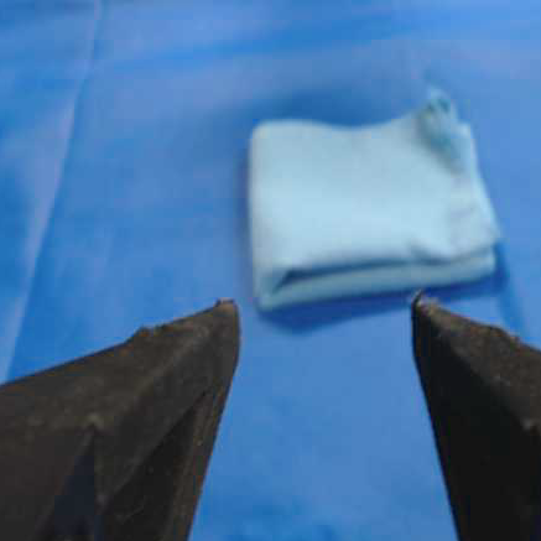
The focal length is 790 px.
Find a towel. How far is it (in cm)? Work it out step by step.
Location: (369, 209)
Edge pixels: (250, 218), (482, 180)
Size in pixels = √((482 - 250)² + (218 - 180)²) = 235 px
Physical size ≈ 14.3 cm
Distance from the camera = focal length · physical size / size in pixels = 790 · 14.3 / 235 = 48.1 cm
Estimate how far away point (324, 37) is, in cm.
65.0
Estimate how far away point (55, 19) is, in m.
0.73
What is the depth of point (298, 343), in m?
0.43
